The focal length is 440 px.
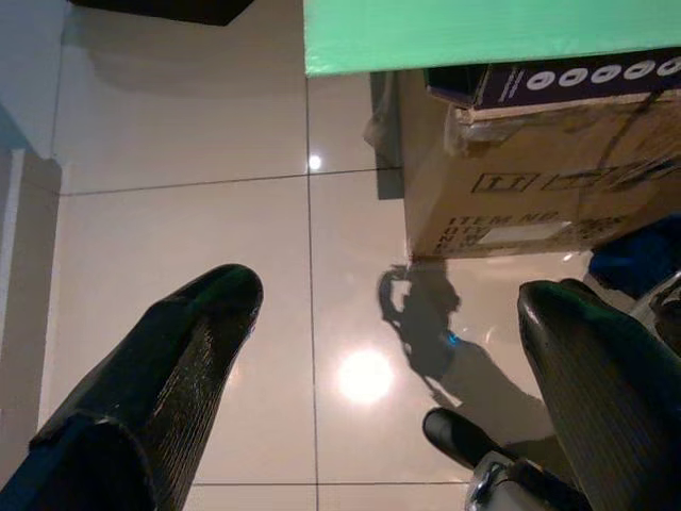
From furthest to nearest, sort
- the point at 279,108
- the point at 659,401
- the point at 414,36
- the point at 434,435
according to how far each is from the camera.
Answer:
the point at 279,108 → the point at 434,435 → the point at 414,36 → the point at 659,401

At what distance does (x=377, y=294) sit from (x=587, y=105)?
508 millimetres

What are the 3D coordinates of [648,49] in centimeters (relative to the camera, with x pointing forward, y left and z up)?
(23.3, -16.3, 11.0)

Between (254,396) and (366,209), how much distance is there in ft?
1.24

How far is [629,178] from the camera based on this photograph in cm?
39.9

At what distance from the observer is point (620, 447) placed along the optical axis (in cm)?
6.6

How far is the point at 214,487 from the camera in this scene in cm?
71.2

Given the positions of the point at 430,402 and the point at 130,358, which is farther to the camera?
the point at 430,402

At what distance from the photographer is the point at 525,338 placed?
10.0cm

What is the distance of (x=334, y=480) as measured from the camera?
69.4 centimetres

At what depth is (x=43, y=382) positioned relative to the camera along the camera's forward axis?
77.4 cm

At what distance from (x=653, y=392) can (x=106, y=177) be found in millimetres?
951

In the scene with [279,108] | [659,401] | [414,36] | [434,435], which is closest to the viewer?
[659,401]

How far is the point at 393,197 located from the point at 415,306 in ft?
0.65

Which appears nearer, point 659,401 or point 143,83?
point 659,401

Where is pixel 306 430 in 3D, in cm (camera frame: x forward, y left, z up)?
(71.2, 6.3, -29.0)

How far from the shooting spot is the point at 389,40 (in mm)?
232

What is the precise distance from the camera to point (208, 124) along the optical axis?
84.8 cm

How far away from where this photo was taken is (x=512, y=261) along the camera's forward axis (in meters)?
0.73

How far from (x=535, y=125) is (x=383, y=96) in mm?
567

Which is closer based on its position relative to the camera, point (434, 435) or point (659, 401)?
point (659, 401)

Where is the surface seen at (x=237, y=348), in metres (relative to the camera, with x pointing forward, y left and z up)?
(0.092, 0.023, -0.020)

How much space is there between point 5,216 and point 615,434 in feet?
3.06
